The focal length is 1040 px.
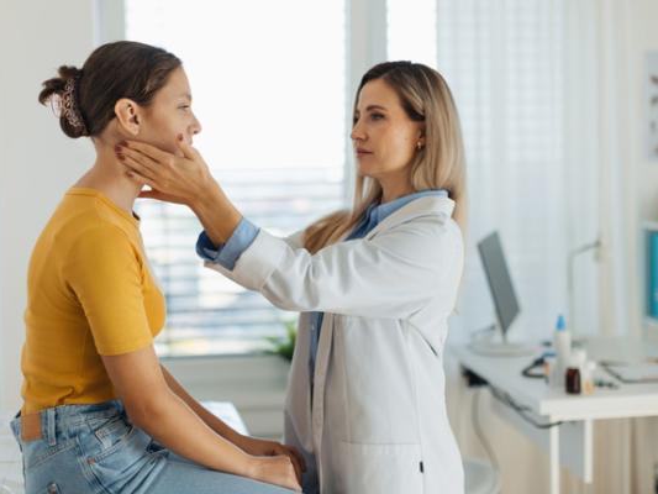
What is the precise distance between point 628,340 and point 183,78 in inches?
97.2

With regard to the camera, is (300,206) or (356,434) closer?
(356,434)

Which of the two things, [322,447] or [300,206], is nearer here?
[322,447]

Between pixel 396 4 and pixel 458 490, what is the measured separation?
2.13 m

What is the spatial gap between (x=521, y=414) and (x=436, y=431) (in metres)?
1.40

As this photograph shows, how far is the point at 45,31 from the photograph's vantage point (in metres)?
3.43

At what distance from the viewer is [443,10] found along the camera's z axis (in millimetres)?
3586

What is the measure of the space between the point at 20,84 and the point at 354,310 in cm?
204

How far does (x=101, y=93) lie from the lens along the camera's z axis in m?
1.61

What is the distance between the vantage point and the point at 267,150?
372 cm

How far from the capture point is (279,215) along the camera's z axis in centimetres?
374

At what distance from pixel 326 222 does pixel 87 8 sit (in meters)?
1.61

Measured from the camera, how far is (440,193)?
6.69 feet

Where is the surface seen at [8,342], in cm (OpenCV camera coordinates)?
(-106, 32, 347)

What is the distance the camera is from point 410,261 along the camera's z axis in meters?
1.85

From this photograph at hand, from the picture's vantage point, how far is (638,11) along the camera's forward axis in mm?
3818

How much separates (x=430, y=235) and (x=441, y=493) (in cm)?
49

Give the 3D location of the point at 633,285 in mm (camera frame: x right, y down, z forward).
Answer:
(1124, 143, 3820)

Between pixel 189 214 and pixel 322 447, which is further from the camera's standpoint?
pixel 189 214

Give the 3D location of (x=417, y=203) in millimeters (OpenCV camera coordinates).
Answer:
(170, -84, 1991)

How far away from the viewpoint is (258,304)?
3.78 metres
